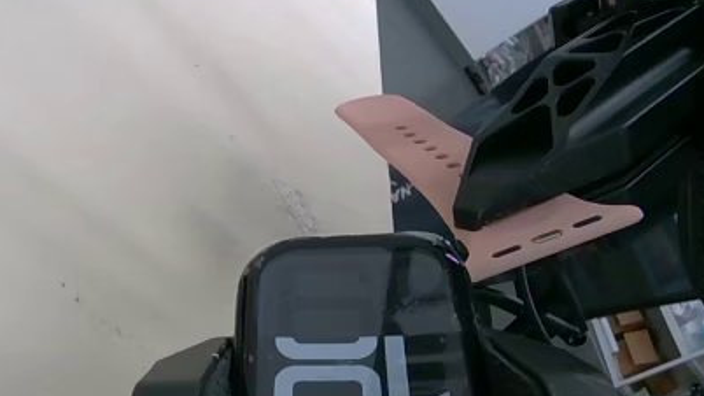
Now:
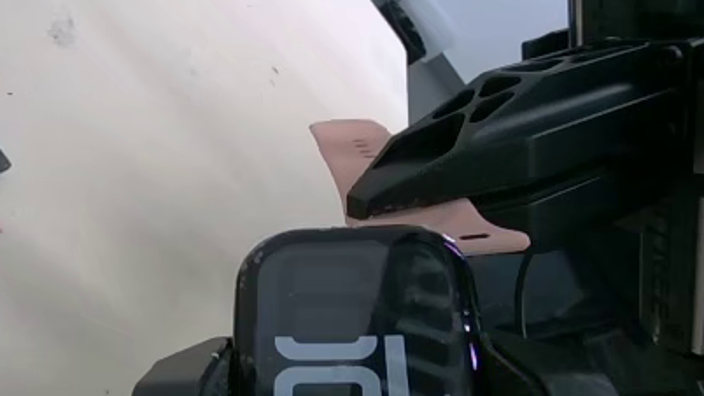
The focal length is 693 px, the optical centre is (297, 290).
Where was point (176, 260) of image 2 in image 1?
[205, 220]
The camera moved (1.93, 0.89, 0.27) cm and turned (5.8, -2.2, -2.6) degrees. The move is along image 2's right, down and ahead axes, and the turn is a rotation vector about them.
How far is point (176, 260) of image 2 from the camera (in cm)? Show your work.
In image 1: (205, 220)
Lens distortion: small
Without the rotation = (205, 220) rotated by (-5.8, 2.2, 2.6) degrees = (234, 287)
Shift in x = 234 − 176 = 58 px
Pixels from centre = 234 − 297 = -63 px
Depth = (focal length × move right − pixels from centre × move ahead) / shift = (693 × 1.93 − (-63) × 0.27) / 58 = (1337.49 − (-17.01)) / 58 = 1354.5 / 58 = 23.4 cm
